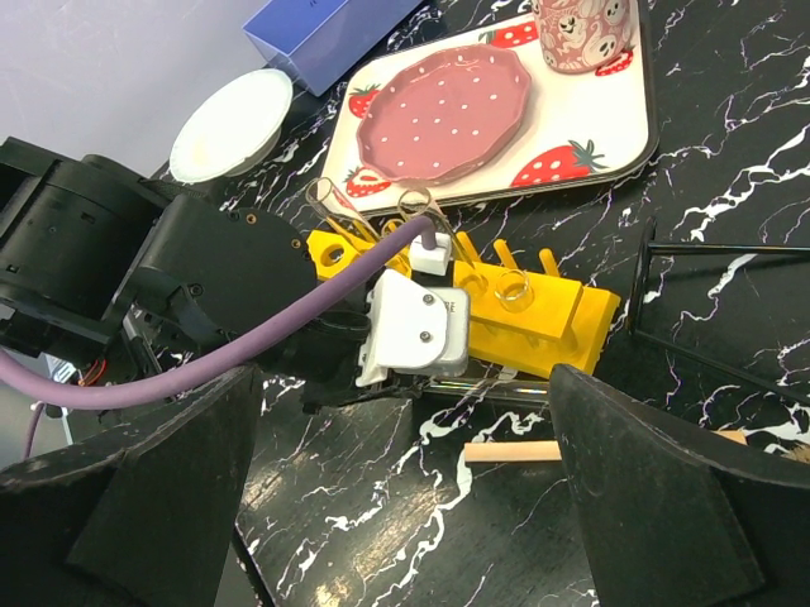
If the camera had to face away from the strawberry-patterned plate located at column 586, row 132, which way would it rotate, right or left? left
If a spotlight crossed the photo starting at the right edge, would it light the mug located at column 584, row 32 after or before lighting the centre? before
